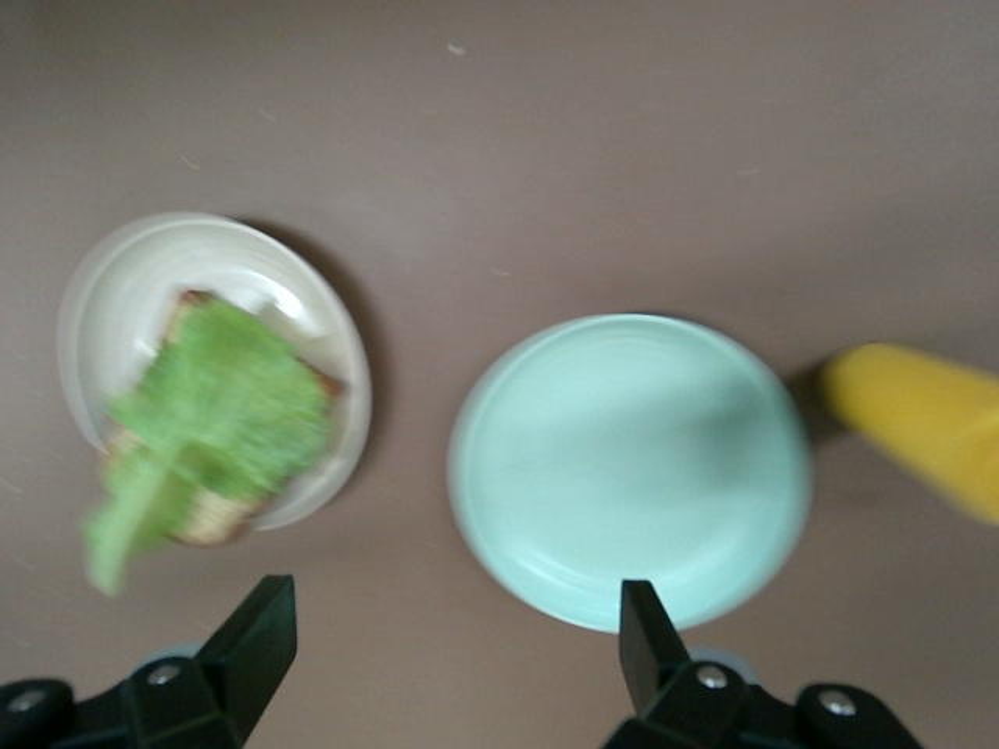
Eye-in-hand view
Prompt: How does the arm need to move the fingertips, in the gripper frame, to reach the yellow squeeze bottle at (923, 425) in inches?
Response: 7.1 inches to the right, 1.2 inches up, 3.1 inches forward

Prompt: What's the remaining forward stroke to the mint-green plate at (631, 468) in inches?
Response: 8.0 inches

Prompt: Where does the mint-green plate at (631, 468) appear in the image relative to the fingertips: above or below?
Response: above

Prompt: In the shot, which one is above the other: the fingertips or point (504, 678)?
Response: the fingertips

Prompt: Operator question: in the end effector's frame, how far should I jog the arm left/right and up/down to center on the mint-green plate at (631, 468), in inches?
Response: 3.6 inches to the right, 0.8 inches down

